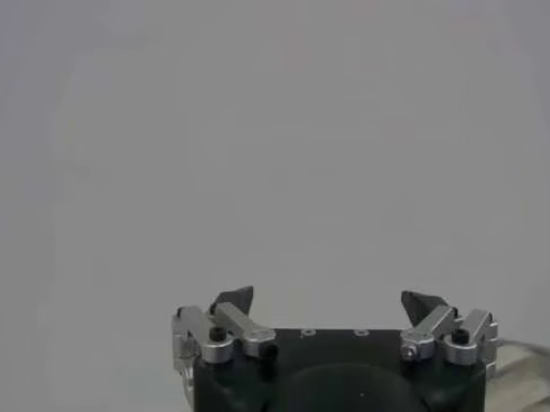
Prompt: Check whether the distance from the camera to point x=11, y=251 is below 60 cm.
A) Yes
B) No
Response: A

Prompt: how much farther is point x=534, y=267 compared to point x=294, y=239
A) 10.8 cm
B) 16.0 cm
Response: B

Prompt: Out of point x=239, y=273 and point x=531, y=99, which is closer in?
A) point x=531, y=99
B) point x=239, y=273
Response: B

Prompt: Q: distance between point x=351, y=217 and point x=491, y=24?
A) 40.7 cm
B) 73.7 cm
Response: A

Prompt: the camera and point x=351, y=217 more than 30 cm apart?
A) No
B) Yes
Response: B

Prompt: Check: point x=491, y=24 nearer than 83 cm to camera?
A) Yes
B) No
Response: A

